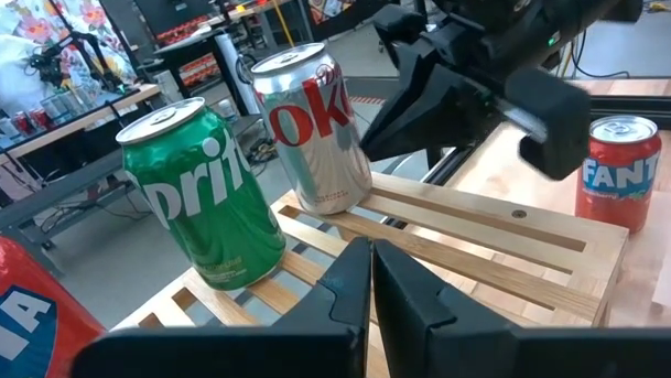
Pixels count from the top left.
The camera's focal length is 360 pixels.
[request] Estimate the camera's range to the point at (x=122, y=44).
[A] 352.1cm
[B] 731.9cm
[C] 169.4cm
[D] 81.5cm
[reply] [A]
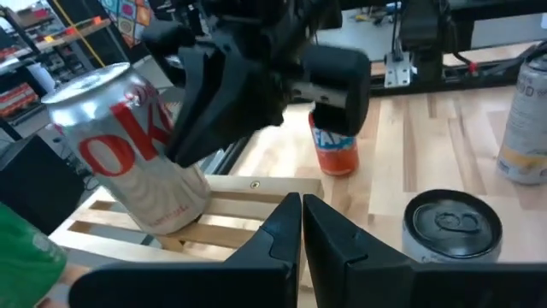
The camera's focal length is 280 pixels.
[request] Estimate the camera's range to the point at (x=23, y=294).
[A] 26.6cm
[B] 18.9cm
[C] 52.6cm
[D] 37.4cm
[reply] [B]
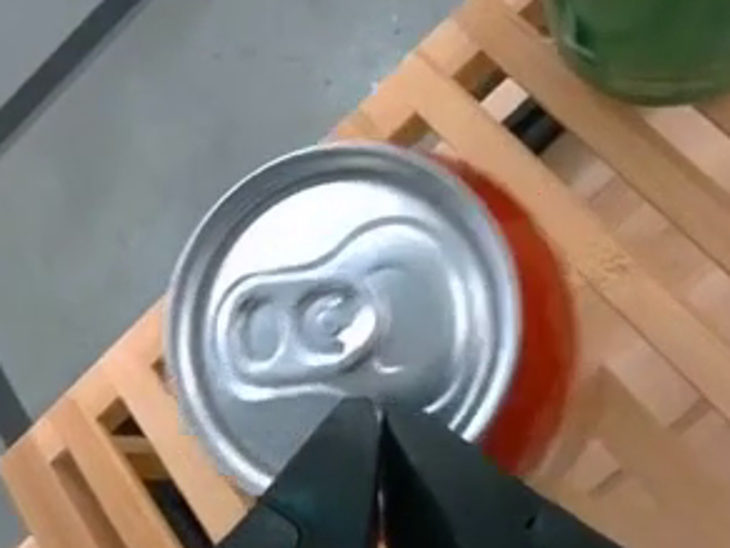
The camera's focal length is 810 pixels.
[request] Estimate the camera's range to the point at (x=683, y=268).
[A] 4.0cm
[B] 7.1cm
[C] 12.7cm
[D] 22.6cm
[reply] [D]
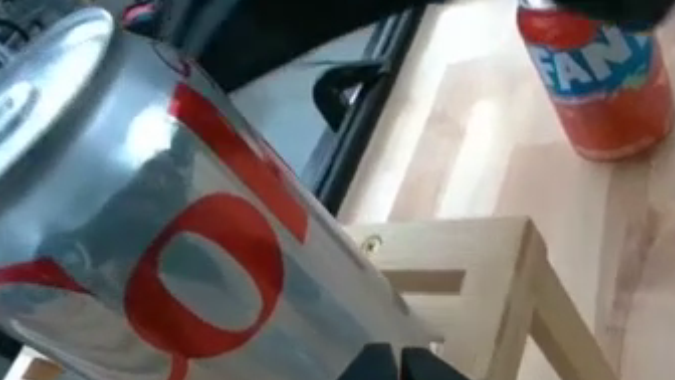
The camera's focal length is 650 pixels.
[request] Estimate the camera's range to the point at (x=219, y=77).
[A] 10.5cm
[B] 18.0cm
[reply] [B]
